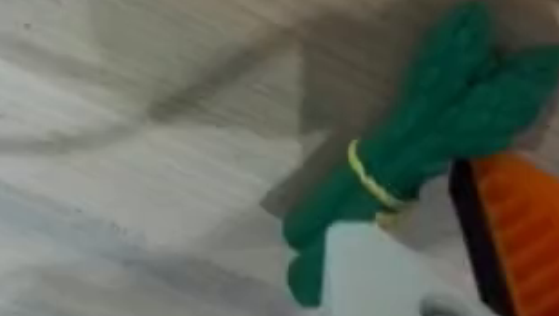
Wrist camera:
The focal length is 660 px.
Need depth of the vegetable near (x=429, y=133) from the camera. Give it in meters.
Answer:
0.190 metres
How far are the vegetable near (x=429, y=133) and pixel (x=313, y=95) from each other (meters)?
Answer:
0.036 metres
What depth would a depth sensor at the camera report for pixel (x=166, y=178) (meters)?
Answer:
0.207 metres
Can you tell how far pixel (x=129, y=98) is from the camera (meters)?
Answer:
0.189 metres
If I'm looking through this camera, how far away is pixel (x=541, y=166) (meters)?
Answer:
0.197 metres
